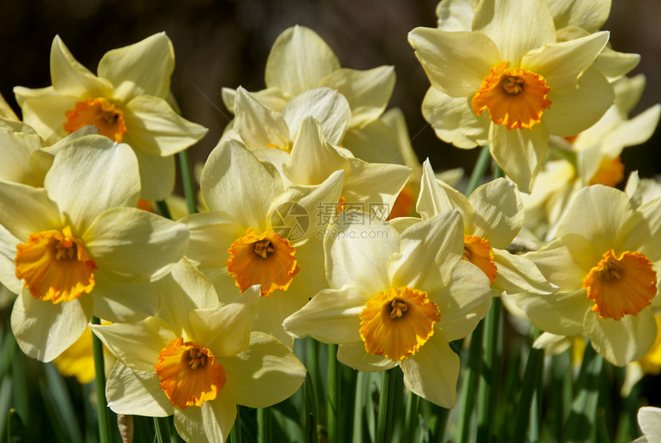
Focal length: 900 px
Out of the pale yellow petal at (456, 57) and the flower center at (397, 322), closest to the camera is the flower center.
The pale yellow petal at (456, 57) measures 1.0 in across.
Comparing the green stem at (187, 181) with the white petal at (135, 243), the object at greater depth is the green stem.
